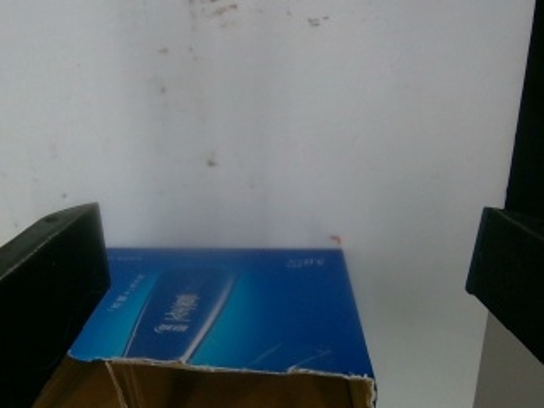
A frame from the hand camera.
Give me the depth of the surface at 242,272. 30.9 cm.
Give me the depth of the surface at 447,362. 38.4 cm.
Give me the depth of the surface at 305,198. 33.7 cm.
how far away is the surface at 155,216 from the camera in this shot 35.3 cm.
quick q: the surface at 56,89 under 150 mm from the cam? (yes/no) No.
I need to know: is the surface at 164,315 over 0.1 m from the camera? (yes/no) Yes.
